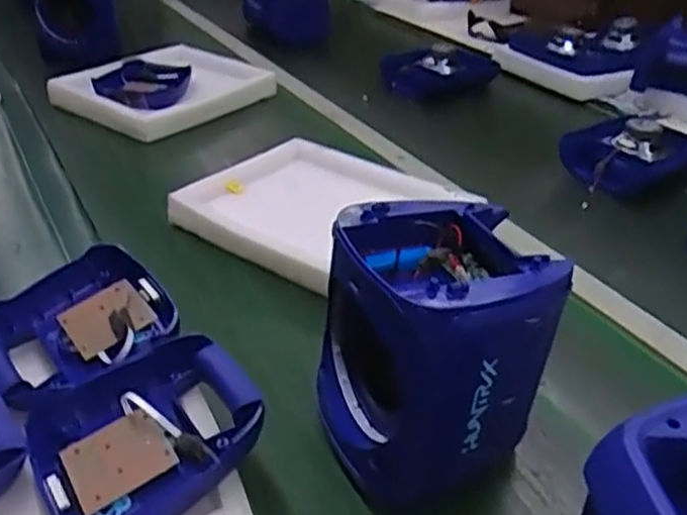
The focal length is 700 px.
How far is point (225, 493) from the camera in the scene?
1.797 ft

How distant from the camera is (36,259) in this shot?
101.0cm

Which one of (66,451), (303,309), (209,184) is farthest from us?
(209,184)

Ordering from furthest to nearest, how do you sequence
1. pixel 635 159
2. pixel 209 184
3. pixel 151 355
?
pixel 635 159, pixel 209 184, pixel 151 355

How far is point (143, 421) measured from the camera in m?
0.60

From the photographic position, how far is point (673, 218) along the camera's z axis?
1.20m

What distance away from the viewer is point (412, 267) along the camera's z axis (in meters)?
0.60

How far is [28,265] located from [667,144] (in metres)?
1.04

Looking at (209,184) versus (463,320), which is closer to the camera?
(463,320)

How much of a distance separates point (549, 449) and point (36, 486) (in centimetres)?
44.6

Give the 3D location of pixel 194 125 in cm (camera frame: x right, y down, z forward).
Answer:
(-28.2, -25.0, 132.5)

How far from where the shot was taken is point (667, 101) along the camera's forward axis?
1.48 metres

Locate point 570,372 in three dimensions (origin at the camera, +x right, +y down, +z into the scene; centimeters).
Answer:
(23.1, 11.7, 72.0)

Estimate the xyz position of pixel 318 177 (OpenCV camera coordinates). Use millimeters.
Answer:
(-40, -130, 1136)

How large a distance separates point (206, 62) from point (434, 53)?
527 millimetres

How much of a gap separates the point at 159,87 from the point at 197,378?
0.90m

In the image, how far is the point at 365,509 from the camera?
1.959 ft

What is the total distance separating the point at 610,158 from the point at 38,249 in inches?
36.67

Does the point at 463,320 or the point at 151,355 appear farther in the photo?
the point at 151,355

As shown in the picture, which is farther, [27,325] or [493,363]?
[27,325]

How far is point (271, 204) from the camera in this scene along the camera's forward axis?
1137 mm

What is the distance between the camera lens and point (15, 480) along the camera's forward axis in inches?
22.28

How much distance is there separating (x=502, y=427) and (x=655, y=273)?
0.52 meters
